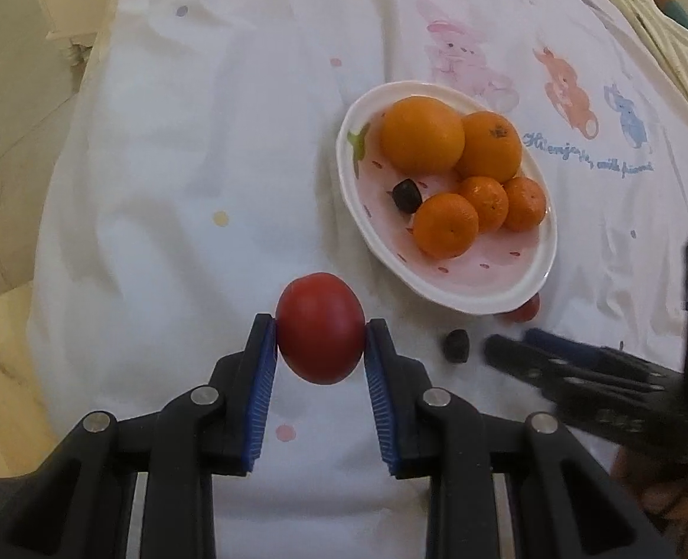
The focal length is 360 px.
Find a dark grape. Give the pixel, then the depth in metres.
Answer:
(406, 196), 0.246 metres

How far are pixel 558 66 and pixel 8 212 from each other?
1102 millimetres

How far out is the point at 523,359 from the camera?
171 mm

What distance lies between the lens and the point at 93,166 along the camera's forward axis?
0.182 meters

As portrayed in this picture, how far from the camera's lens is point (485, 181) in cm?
24.7

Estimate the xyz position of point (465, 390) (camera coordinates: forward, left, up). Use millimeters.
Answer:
(235, -84, -78)

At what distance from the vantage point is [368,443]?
7.94 inches

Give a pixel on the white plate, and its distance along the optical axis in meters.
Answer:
[492, 296], 0.241 meters

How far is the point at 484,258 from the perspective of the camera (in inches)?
10.64

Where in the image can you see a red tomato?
[319,328]

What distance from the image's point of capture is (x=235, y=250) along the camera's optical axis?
0.198 metres

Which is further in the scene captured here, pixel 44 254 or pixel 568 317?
pixel 568 317

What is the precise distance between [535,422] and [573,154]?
37.0cm

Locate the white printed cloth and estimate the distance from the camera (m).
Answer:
(227, 104), 0.211 m

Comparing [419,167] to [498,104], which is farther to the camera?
[498,104]

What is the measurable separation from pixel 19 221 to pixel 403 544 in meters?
0.907

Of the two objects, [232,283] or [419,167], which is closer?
[232,283]

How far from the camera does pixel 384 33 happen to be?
11.29 inches

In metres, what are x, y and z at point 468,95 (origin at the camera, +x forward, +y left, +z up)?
(0.305, -0.124, 0.173)

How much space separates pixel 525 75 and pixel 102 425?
18.44 inches

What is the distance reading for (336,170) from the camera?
237 millimetres
